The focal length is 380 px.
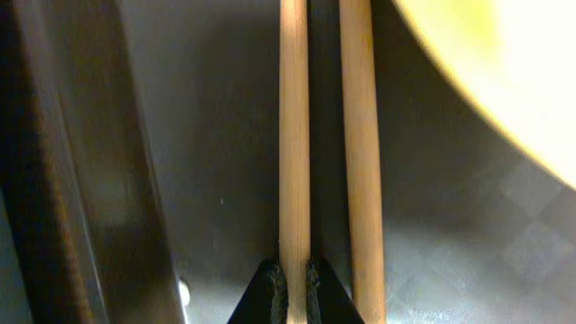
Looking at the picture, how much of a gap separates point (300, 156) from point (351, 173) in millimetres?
12

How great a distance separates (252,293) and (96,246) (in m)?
0.04

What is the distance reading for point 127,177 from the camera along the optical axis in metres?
0.09

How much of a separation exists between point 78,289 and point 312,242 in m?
0.07

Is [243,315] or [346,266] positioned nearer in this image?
[243,315]

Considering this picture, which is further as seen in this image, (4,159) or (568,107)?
(4,159)

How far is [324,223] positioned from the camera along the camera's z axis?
0.09 m

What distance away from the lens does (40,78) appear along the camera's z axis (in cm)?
8.4

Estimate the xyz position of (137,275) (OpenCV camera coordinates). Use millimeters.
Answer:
(-38, 28, 96)

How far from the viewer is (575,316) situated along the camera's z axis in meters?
0.09

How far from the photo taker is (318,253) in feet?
0.30

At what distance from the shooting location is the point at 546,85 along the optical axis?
74 millimetres

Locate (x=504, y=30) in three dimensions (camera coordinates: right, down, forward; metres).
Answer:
(0.042, -0.026, 0.073)

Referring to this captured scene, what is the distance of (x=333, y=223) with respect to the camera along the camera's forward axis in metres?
0.09

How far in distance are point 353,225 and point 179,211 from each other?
4.3cm

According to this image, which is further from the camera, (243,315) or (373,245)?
(373,245)

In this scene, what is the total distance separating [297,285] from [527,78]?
0.218ft

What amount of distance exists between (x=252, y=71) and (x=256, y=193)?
0.03 m

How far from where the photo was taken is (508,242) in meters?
0.09

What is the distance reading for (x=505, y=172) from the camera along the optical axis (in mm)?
87

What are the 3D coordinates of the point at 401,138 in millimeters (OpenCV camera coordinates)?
(26, -5, 87)
